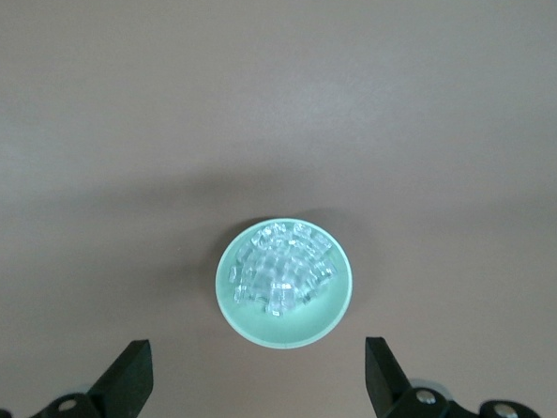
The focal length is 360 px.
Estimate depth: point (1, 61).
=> 14 inches
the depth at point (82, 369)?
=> 17 inches
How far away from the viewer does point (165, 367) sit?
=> 17 inches
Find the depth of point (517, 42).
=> 15 inches
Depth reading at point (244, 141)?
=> 15 inches
